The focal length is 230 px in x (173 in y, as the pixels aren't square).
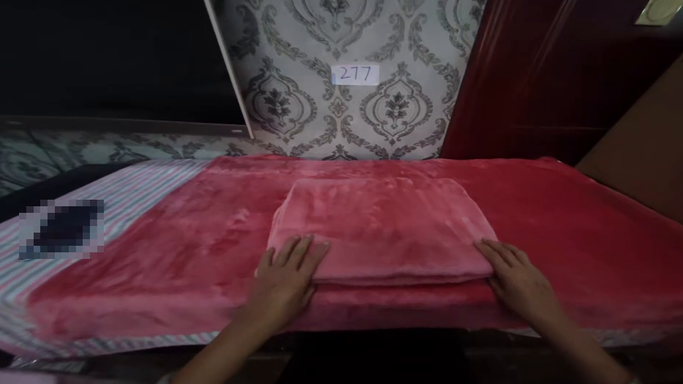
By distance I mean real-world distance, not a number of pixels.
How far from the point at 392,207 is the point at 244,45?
626mm

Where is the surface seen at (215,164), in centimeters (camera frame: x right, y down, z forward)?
(-38.6, -11.8, 78.3)

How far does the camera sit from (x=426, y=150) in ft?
2.53

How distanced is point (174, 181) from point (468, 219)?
0.75m

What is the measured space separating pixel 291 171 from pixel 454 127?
0.54m

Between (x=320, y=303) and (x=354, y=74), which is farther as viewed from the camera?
(x=354, y=74)

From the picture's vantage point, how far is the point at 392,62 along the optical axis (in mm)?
567

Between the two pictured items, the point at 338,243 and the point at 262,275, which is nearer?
the point at 262,275

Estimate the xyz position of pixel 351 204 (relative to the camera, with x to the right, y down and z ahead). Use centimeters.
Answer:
(2.3, 3.3, 48.8)

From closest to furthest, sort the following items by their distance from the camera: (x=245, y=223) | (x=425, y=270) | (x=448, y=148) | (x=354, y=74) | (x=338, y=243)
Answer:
(x=425, y=270) → (x=338, y=243) → (x=245, y=223) → (x=354, y=74) → (x=448, y=148)

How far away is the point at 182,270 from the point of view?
0.45 meters

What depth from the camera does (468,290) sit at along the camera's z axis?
365 millimetres

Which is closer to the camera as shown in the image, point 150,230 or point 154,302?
point 154,302

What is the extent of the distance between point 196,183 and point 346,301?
55.0cm

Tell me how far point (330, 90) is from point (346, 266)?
587mm

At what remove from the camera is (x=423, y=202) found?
48.3 cm

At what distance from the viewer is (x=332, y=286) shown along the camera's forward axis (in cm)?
37.1

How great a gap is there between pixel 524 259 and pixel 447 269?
12.9cm

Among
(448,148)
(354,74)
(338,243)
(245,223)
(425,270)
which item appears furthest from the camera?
(448,148)

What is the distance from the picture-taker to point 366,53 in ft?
1.83

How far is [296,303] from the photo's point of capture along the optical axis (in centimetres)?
34.1

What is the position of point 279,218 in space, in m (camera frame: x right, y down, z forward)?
(-0.113, 0.064, 0.469)

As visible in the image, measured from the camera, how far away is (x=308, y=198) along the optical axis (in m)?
0.51
